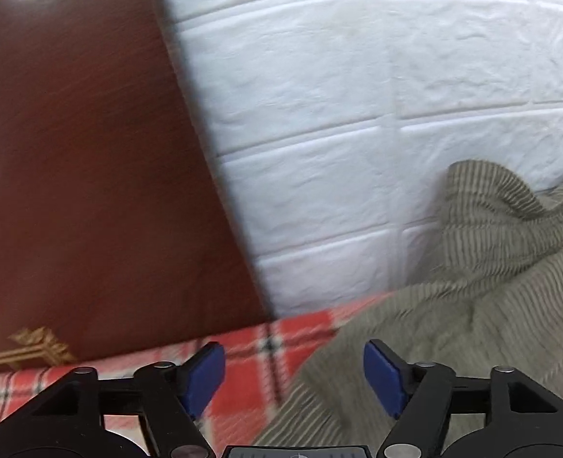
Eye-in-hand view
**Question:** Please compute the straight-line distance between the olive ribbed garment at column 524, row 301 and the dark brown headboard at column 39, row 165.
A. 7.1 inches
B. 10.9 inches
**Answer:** B. 10.9 inches

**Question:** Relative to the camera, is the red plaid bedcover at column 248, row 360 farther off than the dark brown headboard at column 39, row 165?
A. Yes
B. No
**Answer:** A. Yes

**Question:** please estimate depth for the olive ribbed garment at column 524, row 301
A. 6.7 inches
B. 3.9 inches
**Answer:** A. 6.7 inches

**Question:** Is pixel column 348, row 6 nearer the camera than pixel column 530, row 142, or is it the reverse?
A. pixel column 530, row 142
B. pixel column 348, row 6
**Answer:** B. pixel column 348, row 6

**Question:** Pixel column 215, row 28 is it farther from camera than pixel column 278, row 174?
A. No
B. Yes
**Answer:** A. No

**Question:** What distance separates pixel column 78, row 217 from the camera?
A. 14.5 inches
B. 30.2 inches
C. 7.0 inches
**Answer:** C. 7.0 inches

